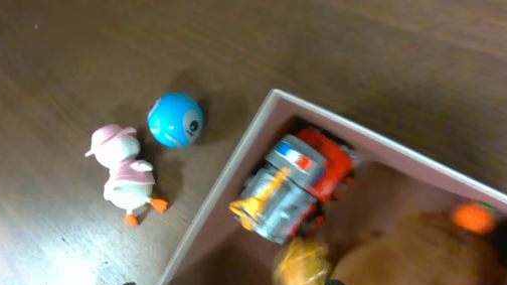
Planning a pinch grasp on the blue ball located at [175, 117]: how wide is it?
5.7 cm
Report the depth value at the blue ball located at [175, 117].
34.7 cm
